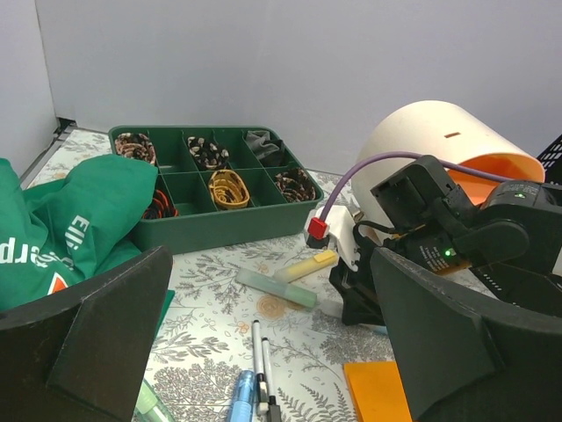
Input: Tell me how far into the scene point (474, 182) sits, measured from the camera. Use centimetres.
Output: Approximately 52cm.
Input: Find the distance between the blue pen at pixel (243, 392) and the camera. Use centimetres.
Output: Approximately 37cm.
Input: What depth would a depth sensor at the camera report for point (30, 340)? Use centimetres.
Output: Approximately 7cm.
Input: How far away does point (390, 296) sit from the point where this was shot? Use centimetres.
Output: Approximately 13cm.
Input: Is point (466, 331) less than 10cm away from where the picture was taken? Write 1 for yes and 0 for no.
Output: 1
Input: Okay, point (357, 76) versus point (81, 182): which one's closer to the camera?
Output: Point (81, 182).
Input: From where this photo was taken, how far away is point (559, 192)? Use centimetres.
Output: Approximately 29cm.
